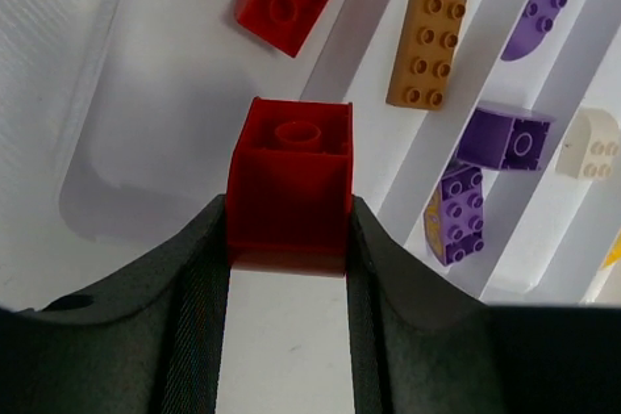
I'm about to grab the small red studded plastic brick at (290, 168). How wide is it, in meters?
0.032 m

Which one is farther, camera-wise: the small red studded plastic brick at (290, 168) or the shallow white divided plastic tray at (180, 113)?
the shallow white divided plastic tray

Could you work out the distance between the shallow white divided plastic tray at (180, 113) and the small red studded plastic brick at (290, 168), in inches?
4.6 in

